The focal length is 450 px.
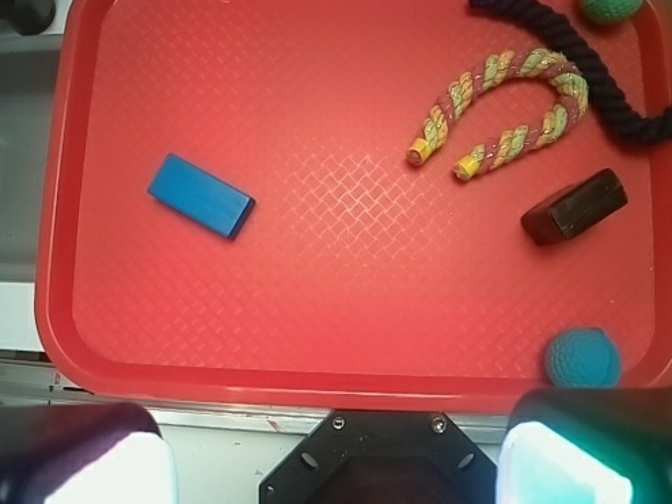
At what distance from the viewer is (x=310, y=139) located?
29.6 cm

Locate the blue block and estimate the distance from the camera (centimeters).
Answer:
(198, 193), 27.8 centimeters

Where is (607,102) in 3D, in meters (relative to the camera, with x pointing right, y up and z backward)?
(0.175, 0.097, -0.286)

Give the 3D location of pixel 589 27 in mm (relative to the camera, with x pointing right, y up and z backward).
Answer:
(178, 157, -308)

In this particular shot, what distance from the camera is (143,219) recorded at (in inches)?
11.38

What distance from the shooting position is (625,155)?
29.3 centimetres

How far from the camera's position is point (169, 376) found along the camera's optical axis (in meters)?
0.268

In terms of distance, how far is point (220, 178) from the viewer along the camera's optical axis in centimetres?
29.3

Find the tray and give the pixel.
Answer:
(318,318)

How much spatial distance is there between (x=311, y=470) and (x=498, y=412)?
0.112 metres

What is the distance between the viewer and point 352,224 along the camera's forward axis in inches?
11.34

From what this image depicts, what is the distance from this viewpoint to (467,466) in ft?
0.802

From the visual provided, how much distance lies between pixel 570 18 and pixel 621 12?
0.035 metres

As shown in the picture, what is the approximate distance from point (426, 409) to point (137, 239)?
20.9 centimetres

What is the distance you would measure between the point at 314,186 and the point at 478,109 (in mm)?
120

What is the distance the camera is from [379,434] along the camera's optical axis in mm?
250

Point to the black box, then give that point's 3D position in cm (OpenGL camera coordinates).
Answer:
(574, 205), at (13.0, 2.5, -24.3)
